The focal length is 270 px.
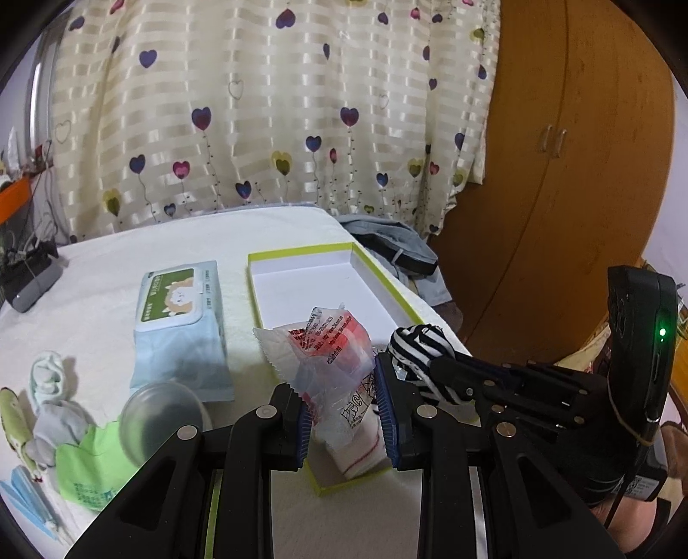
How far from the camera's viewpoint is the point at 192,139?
0.512 metres

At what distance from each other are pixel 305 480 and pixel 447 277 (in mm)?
1066

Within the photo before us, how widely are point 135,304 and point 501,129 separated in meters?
1.086

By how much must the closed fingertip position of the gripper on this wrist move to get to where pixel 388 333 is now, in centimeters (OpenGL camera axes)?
(5.0, -1.2, -16.1)

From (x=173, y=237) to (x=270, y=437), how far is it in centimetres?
45.0

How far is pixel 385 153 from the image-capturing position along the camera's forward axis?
0.771m

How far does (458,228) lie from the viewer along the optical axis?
97.4 centimetres

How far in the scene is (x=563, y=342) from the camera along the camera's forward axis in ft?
2.126

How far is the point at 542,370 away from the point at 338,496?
0.574 ft

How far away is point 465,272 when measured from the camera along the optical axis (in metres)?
1.001

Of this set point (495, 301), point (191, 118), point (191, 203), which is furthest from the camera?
point (495, 301)

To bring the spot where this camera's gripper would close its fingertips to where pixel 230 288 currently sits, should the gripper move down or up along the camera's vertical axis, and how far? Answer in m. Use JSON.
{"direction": "up", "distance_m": 0.039}

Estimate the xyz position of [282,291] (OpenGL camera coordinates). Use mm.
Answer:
(-76, 0, -323)

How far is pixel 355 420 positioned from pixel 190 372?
0.141 m

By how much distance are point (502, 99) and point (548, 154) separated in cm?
26.5

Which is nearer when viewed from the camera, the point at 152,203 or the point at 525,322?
the point at 152,203

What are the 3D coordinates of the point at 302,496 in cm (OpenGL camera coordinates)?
(-3.0, -15.0, -15.1)

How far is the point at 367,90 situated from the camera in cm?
62.0

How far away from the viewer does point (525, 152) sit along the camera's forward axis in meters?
0.629

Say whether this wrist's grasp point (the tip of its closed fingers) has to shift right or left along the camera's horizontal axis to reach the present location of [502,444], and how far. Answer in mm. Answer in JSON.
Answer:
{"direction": "right", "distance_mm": 45}

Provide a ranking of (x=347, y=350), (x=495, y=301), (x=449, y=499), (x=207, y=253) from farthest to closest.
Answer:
(x=495, y=301)
(x=207, y=253)
(x=347, y=350)
(x=449, y=499)

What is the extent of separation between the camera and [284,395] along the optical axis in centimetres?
8.6

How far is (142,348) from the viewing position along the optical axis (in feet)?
0.513

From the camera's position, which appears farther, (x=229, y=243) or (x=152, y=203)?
(x=152, y=203)

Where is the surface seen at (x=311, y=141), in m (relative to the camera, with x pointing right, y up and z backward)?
(-0.086, 0.399, -0.619)

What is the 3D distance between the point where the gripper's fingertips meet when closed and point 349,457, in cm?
7.3

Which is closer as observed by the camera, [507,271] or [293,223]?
[293,223]
